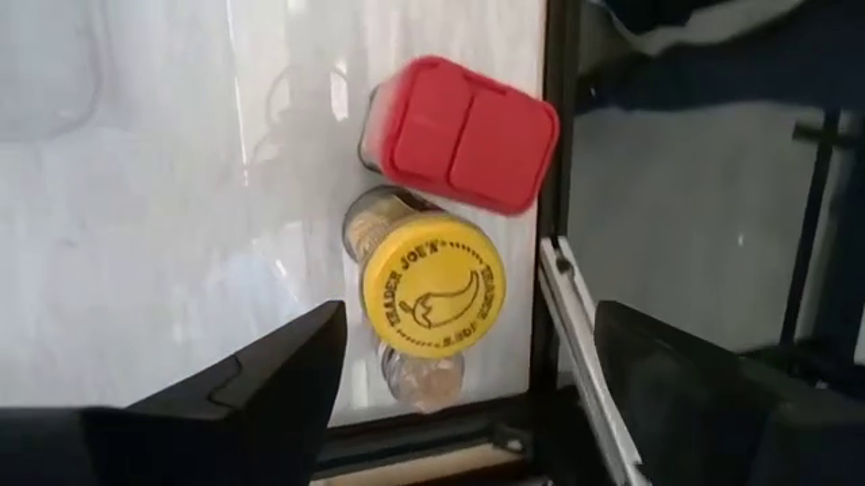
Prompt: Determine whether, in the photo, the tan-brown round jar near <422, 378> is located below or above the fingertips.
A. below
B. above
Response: A.

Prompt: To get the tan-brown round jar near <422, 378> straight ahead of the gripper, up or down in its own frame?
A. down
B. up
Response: A.

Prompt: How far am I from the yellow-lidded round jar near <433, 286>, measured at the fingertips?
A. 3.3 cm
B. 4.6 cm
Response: A.

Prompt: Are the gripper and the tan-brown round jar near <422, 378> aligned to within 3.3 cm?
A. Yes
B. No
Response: B.

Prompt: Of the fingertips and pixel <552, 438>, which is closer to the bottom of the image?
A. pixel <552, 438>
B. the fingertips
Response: A.

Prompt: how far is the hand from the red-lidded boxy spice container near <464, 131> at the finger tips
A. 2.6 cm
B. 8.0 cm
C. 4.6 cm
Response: B.

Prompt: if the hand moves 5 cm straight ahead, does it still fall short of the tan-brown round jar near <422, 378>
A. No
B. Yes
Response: B.

